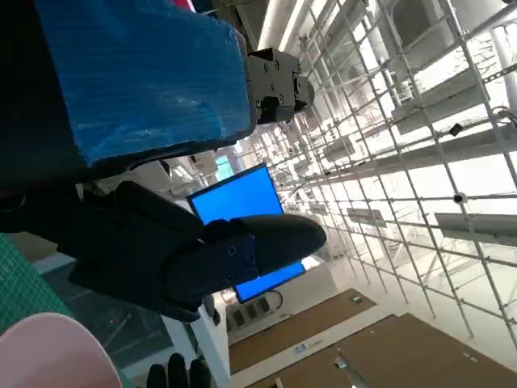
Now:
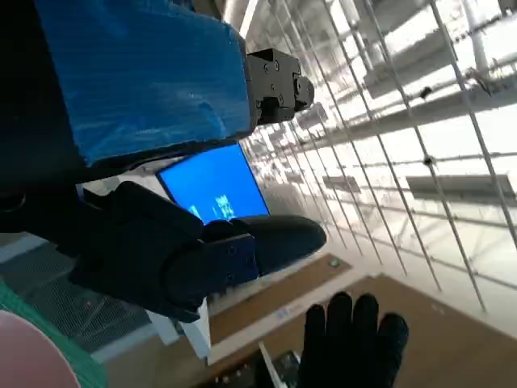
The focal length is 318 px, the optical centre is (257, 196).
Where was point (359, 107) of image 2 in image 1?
[386, 142]
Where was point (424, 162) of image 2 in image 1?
[454, 199]
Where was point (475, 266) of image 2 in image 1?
[511, 313]
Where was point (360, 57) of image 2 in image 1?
[389, 93]
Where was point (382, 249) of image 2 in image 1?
[408, 287]
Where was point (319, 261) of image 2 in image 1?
[341, 296]
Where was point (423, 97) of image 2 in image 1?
[453, 133]
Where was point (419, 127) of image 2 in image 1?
[449, 163]
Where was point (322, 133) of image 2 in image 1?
[348, 165]
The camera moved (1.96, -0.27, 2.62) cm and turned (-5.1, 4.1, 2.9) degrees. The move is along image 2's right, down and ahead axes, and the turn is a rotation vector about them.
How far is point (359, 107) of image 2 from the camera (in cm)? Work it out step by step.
Match in image 1: (386, 142)
Lens distortion: small
With the camera's turn undone = (386, 142) rotated by (5.1, -4.1, -2.9) degrees = (359, 108)
Parallax in y = 108 - 107 = 1 px, too small to triangulate
Depth by eye ≈ 358.5 cm
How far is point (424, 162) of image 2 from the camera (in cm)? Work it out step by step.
Match in image 1: (454, 199)
Lens distortion: small
With the camera's turn undone = (454, 199) rotated by (5.1, -4.1, -2.9) degrees = (424, 162)
Parallax in x = 424 - 424 = 0 px, too small to triangulate
Depth by eye ≈ 306.8 cm
